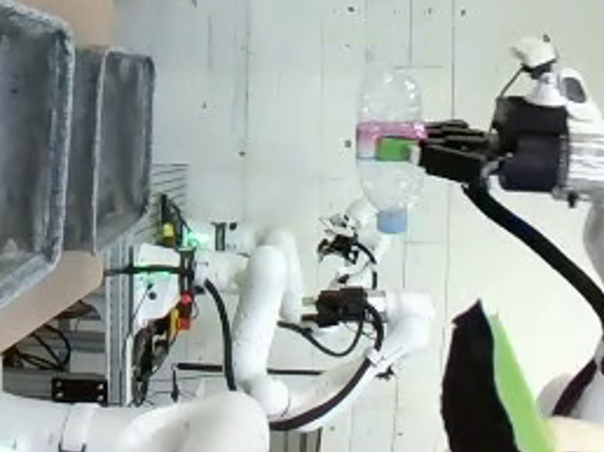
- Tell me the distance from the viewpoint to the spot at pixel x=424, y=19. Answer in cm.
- approx. 342.0 centimeters
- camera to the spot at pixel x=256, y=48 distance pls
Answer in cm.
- approx. 343.4 centimeters
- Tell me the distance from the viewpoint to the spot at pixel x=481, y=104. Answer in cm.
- approx. 345.5 centimeters
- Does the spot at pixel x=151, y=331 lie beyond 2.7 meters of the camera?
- no
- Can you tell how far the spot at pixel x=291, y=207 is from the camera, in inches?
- approx. 137.0 inches
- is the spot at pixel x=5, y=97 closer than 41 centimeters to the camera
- no
